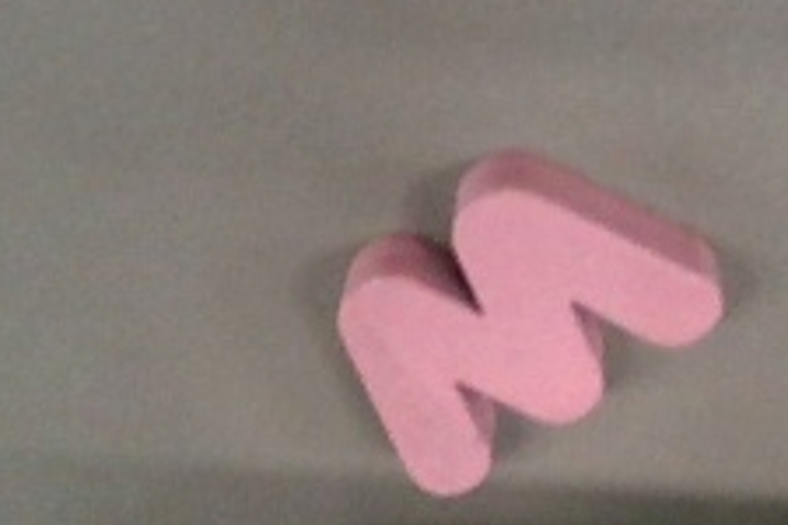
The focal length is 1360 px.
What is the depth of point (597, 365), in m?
0.127
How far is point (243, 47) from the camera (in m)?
0.122
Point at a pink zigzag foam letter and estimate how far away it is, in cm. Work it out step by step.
Location: (450, 348)
Edge pixels: (373, 394), (647, 211)
Apparent size = sqrt((647 - 373)^2 + (394 - 211)^2) = 329 px
Physical size ≈ 3.1 cm
Distance from the camera = focal length * physical size / apparent size = 1360 * 3.1 / 329 = 12.8 cm
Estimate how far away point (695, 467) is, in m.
0.141
